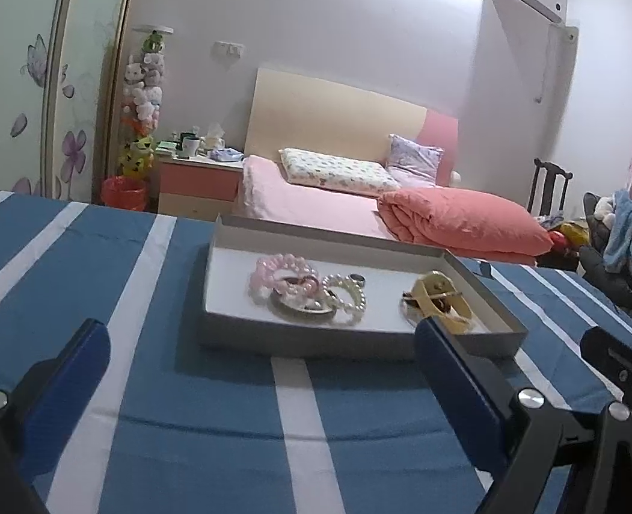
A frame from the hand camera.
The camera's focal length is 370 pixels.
- What's the z-distance of the spot at 266,14 from the camera?
[A] 1.89 m [B] 3.36 m
- [A] 1.89 m
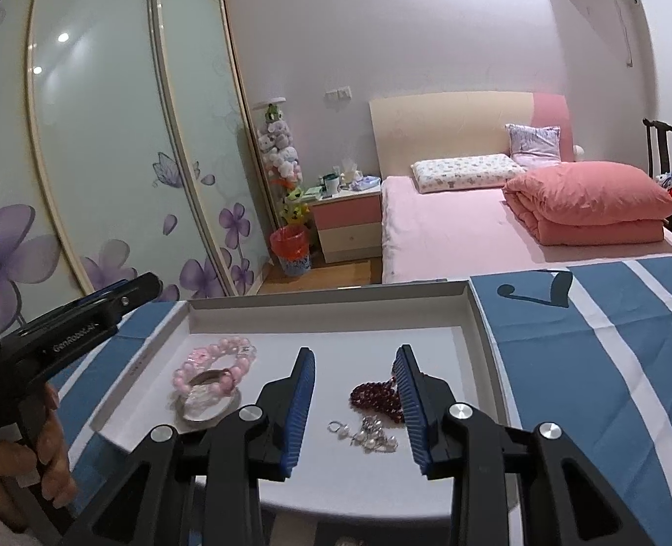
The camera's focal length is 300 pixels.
- What's the z-distance of the shallow white tray @ 479,334 from the camera?
[A] 0.22 m [B] 0.48 m
- [A] 0.22 m
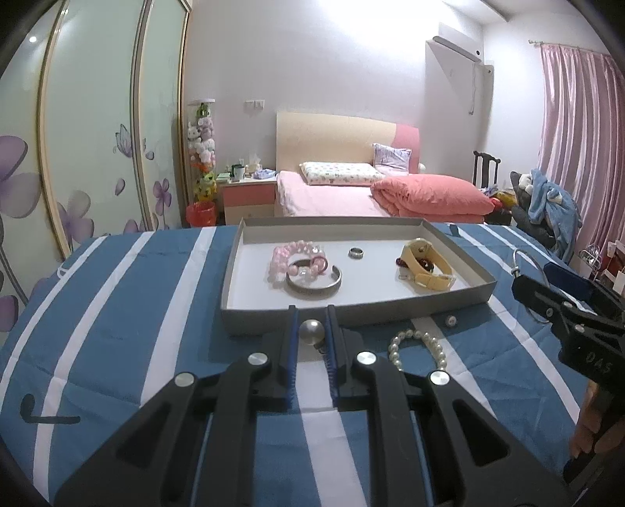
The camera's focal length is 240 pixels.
- What's the z-distance of the shallow grey tray @ 461,254 from the camera?
[A] 0.32 m [B] 0.75 m [C] 0.49 m
- [A] 0.32 m
